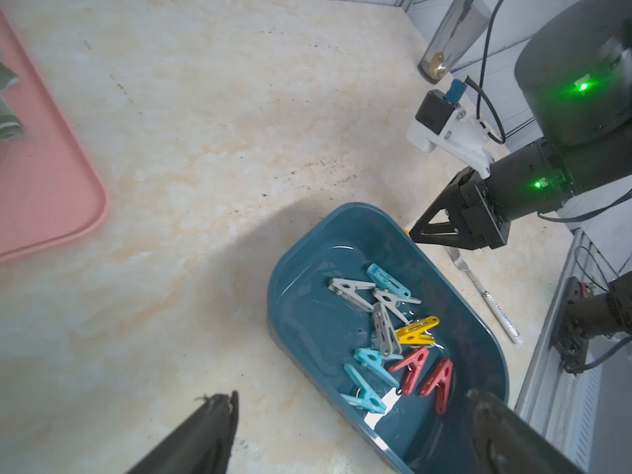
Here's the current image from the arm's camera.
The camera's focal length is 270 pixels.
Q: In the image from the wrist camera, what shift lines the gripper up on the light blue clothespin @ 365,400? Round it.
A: 1 inch right; 5 inches down
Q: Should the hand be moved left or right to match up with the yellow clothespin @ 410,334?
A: right
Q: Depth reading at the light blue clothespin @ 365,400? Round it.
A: 10 inches
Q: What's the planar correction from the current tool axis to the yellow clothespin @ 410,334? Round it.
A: 3 inches right; 5 inches down
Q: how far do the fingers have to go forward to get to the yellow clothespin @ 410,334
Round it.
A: 6 inches
